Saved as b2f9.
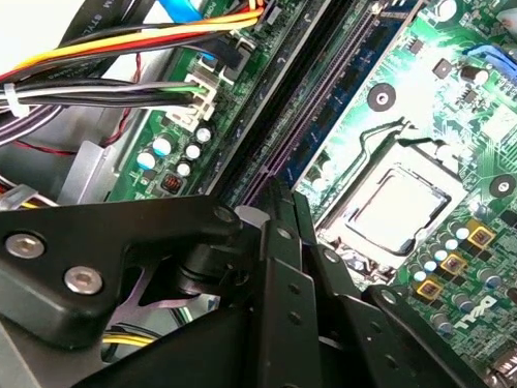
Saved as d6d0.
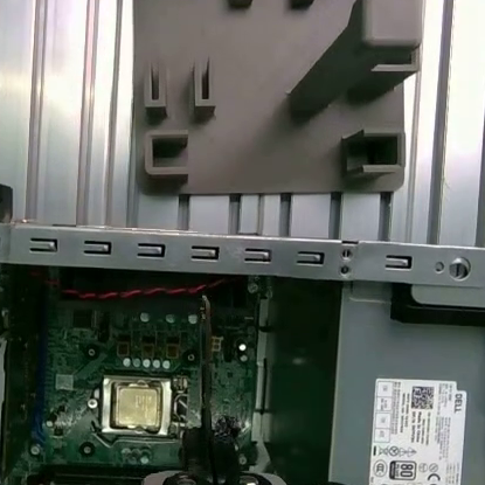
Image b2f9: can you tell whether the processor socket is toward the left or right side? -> right
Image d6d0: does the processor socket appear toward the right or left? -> left
